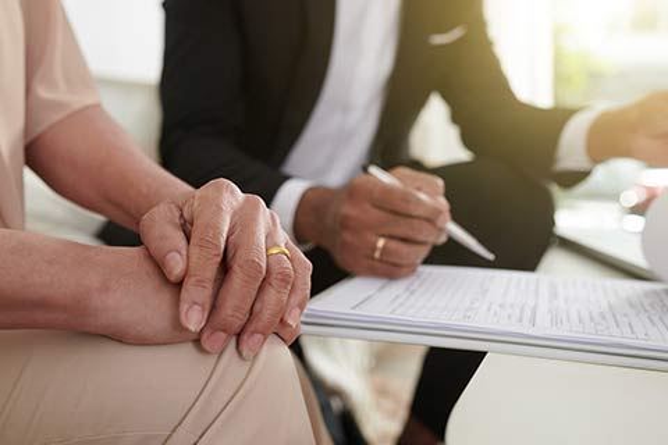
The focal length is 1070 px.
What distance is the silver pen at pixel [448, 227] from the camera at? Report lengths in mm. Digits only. 875
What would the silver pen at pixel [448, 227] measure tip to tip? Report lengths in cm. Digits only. 13.0
